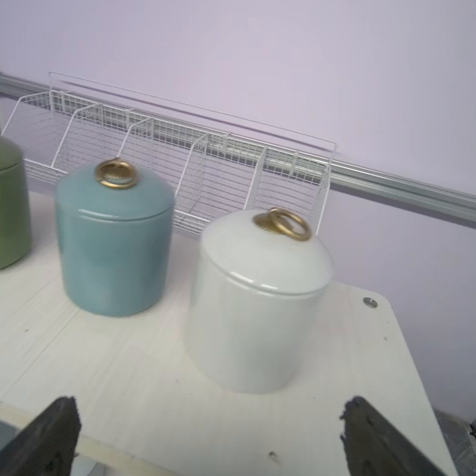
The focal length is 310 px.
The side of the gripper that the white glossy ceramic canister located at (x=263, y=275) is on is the right.
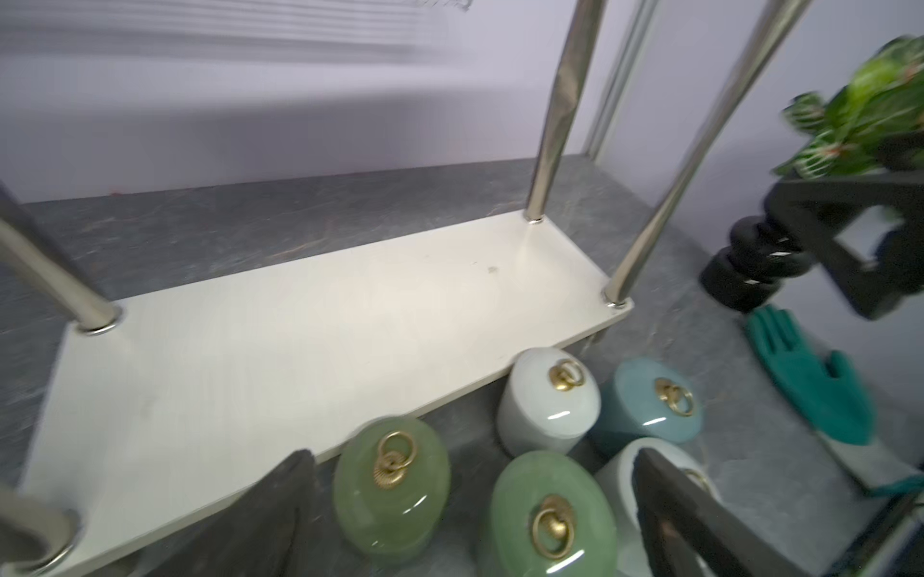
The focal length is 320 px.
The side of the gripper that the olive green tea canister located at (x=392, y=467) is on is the left.
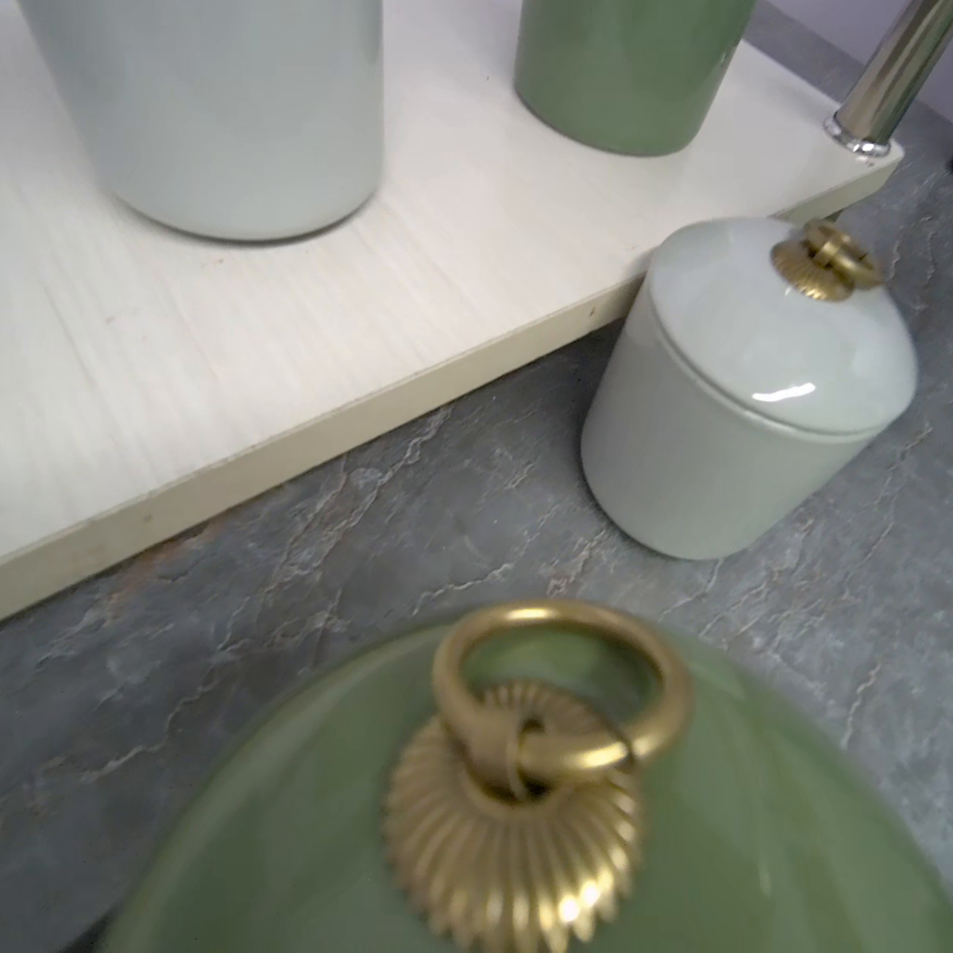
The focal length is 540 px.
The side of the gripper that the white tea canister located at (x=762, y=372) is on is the right.
